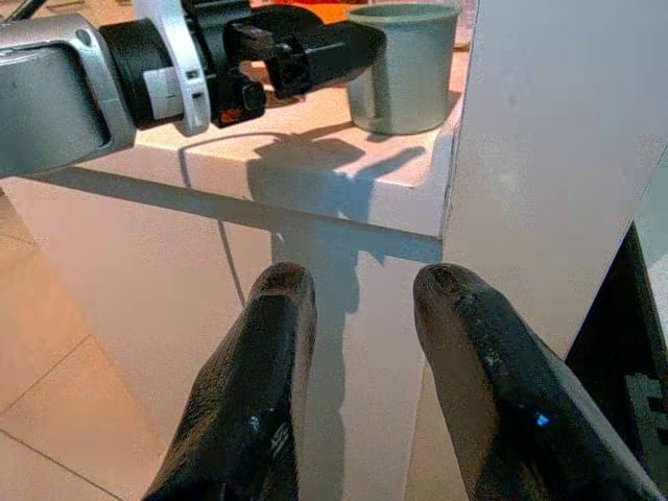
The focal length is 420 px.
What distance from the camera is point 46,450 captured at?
3.058ft

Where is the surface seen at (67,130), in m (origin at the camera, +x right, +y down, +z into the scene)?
(-0.109, -0.046, 0.172)

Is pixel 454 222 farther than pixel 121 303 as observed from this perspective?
No

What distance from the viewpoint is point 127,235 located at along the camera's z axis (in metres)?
0.443

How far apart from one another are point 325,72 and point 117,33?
95mm

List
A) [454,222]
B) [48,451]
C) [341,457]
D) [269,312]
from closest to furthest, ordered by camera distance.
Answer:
[269,312] → [454,222] → [341,457] → [48,451]

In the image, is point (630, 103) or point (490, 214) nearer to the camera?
point (630, 103)

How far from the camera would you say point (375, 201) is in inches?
10.70

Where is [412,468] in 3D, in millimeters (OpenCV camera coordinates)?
(87, 250, 473)

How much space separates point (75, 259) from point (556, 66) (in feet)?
1.807

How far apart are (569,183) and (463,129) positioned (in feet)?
0.194

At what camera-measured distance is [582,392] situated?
0.062 metres

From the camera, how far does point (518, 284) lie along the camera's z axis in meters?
0.263

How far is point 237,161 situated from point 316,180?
62mm

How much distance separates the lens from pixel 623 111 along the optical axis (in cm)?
18.5

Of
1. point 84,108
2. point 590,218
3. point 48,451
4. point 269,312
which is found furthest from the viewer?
point 48,451

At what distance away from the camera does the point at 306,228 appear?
12.85 inches

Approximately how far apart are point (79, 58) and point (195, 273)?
28.8 centimetres

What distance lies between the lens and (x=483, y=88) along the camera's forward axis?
0.205 meters

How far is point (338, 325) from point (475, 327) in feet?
1.044

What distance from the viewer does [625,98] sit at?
0.183 meters

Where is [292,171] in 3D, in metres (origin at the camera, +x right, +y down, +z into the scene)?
(-0.028, -0.049, 0.286)
